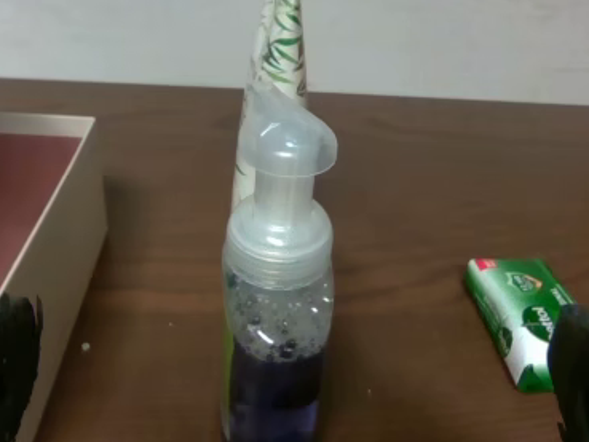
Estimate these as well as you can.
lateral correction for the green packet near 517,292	Right
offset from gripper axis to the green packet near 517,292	Right by 13.8 centimeters, then down by 13.8 centimeters
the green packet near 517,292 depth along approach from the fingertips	18.3 centimeters
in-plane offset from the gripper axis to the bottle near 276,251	Left by 0.6 centimeters, then down by 3.6 centimeters
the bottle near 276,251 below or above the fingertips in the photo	Above
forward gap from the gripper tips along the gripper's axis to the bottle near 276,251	8.1 centimeters
